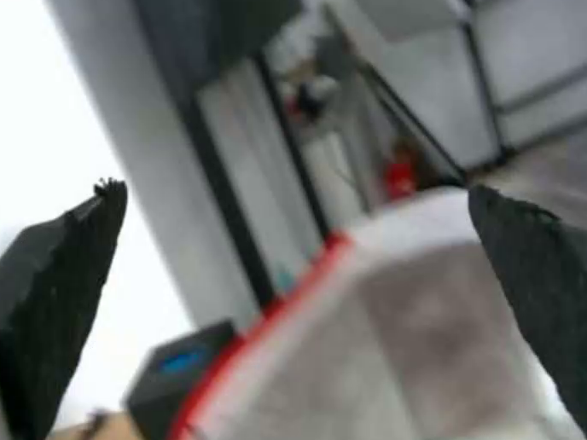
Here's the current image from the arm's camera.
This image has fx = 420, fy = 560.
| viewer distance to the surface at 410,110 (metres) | 3.016 |
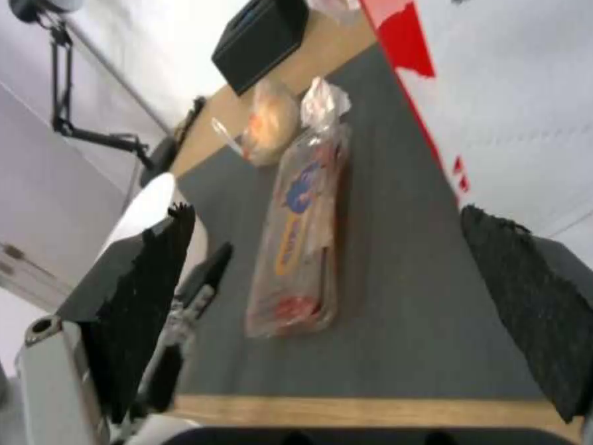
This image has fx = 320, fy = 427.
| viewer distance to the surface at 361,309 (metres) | 0.292 |
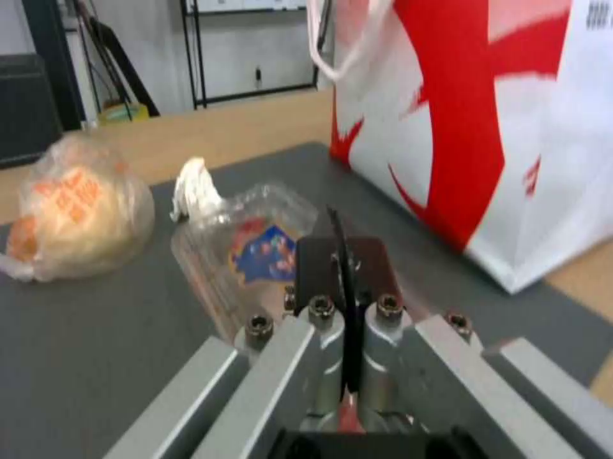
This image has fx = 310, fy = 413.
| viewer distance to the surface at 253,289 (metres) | 0.196 |
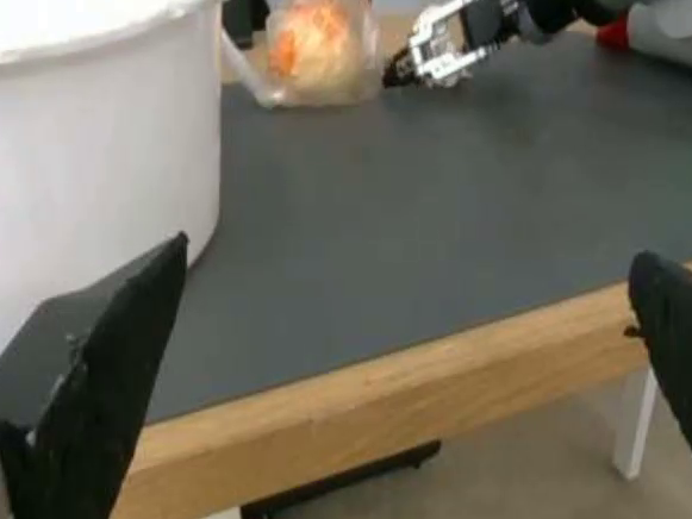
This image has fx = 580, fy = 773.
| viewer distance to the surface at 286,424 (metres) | 0.195 |
